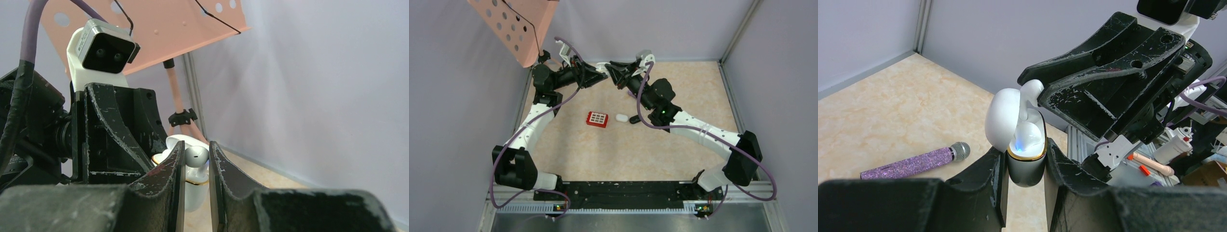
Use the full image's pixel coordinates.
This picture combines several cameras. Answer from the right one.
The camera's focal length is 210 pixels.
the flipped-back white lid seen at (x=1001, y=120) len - 1.4 in
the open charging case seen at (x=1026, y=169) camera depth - 4.4 in
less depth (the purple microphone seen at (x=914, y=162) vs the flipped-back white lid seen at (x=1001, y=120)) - The flipped-back white lid
